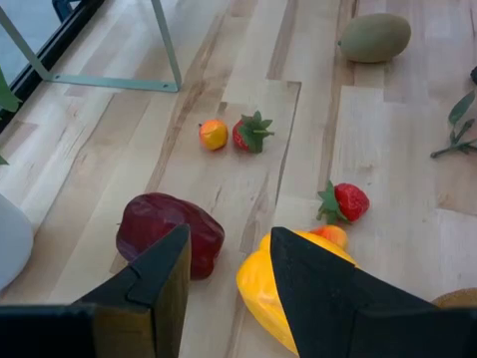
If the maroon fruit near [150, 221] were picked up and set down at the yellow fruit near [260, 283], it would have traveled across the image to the right.
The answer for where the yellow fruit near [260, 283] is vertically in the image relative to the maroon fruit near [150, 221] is down.
